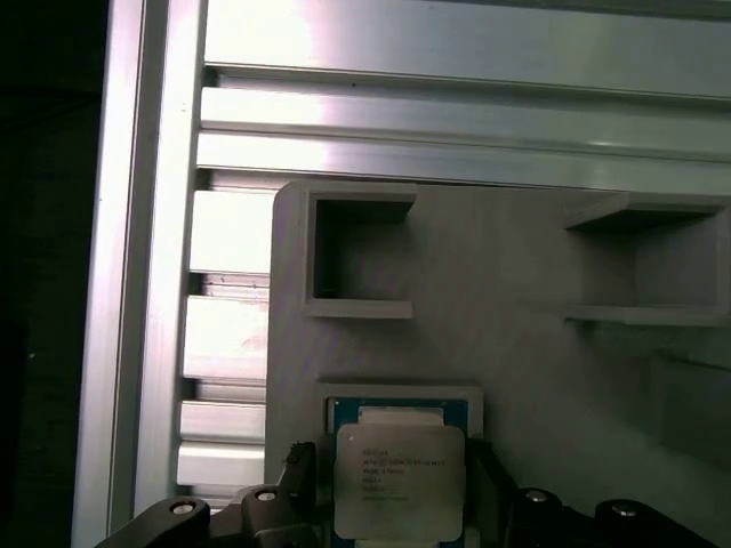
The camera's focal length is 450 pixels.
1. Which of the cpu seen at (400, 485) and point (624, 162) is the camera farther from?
point (624, 162)
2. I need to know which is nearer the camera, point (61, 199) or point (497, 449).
point (497, 449)
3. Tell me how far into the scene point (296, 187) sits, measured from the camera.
166 mm
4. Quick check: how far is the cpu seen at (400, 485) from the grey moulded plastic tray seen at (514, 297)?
77 mm
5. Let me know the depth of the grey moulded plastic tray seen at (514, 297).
166 mm
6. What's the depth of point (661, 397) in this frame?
162 mm
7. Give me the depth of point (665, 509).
166 mm
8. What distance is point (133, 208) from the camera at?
170 mm
